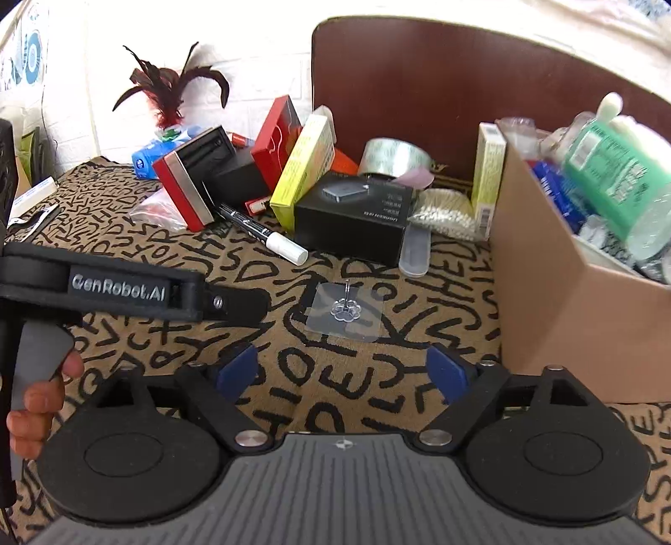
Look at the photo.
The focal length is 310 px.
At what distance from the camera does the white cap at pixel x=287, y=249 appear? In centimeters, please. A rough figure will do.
It's roughly 30 cm from the lens.
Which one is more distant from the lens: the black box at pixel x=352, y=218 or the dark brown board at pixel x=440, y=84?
That would be the dark brown board.
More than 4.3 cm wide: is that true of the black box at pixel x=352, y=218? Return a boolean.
True
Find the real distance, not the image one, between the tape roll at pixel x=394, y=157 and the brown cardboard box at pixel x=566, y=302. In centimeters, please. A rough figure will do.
It's about 28 cm.
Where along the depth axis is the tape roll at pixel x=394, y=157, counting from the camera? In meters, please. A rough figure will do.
Maybe 0.35 m.
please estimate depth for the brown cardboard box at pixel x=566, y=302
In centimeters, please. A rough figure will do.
13 cm, roughly.
